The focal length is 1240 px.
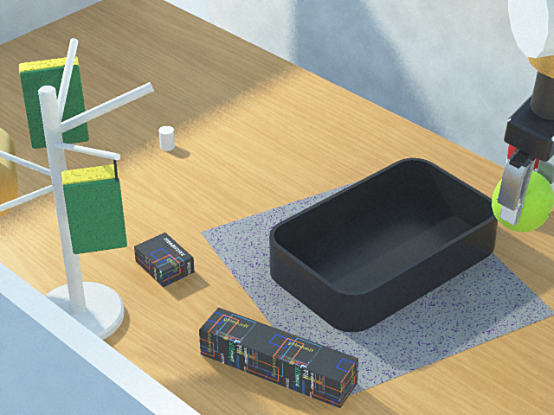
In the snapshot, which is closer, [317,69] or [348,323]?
[348,323]

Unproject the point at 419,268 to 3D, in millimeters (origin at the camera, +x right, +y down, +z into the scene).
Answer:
(175, 75, 1519)

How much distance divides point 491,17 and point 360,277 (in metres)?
0.565

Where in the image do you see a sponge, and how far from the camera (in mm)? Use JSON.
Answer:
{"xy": [54, 78], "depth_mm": 1429}

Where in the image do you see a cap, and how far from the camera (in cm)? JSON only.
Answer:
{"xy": [166, 138], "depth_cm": 180.7}

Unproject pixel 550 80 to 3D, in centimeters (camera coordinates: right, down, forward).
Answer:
(29.0, -13.5, 131.2)

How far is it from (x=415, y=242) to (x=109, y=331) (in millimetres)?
423

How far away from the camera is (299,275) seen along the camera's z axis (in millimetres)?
1524

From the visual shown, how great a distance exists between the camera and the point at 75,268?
147.4 cm

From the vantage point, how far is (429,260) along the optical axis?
1527 mm

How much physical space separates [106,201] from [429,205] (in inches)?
23.82

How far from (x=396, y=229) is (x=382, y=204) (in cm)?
5.7

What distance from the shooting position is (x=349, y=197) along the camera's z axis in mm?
1645

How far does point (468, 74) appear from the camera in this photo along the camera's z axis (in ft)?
6.606

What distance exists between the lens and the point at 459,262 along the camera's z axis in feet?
5.166

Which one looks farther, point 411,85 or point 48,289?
point 411,85

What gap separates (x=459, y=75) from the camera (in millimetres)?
2030

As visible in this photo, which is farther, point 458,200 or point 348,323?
point 458,200

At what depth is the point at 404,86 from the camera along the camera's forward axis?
2.135 metres
